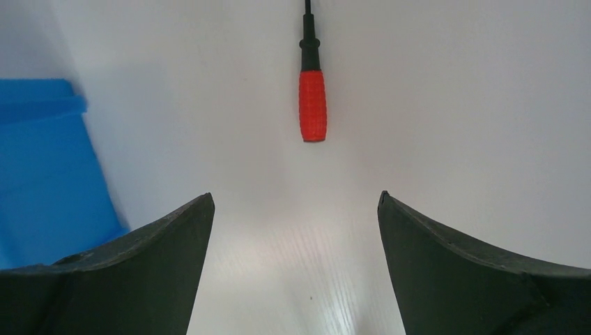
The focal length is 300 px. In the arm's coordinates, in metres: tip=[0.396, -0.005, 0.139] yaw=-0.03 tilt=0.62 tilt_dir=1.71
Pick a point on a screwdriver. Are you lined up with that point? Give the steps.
Screwdriver: pixel (313, 95)
Spot straight below the gripper: (312, 147)
Offset right in the image ≈ 0.002 m
Offset up in the image ≈ 0.046 m
Image right, in the arm's axes = (cos(yaw), sin(yaw)) = (cos(-0.03), sin(-0.03)) = (1.000, -0.030)
Image up, in the arm's axes = (-sin(yaw), cos(yaw)) = (0.030, 1.000)
Move = offset right · image right + offset up · image up = 0.002 · (1.000, -0.030) + 0.046 · (0.030, 1.000) = (0.003, 0.046) m
Goal = tip + move = (0.396, -0.005) + (0.003, 0.046) = (0.399, 0.041) m
Length of the move = √(0.003² + 0.046²) = 0.046 m
Lined up (within 0.02 m)? 0.046 ≥ 0.02, so no
